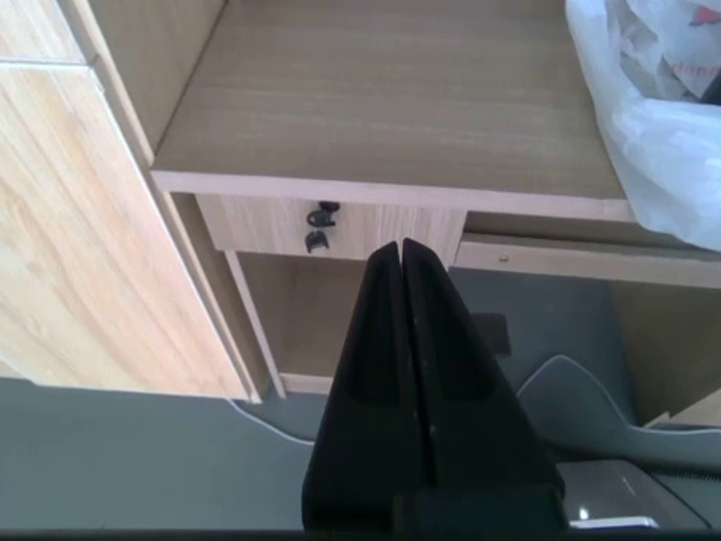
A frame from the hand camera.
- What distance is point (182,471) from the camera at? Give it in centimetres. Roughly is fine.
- 96 centimetres
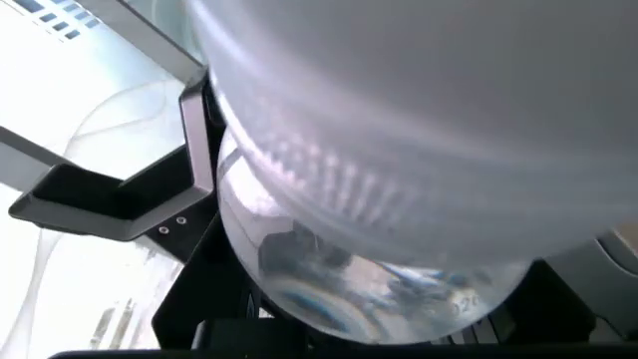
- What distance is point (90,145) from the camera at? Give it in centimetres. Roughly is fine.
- 70 centimetres
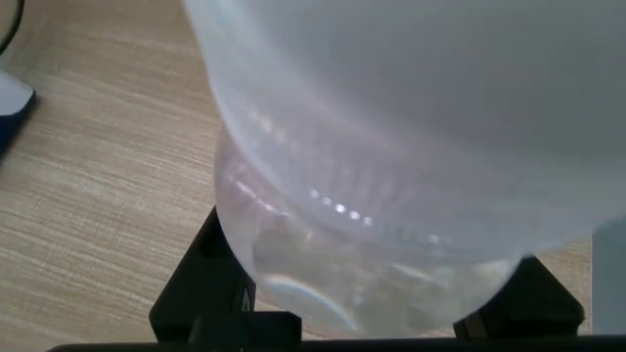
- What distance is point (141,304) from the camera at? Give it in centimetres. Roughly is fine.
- 21 centimetres
